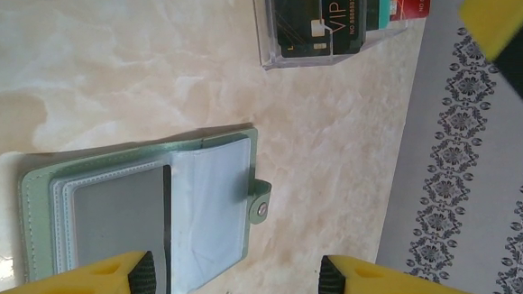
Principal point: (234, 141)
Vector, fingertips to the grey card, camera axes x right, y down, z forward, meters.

(-0.056, 0.003, 0.075)

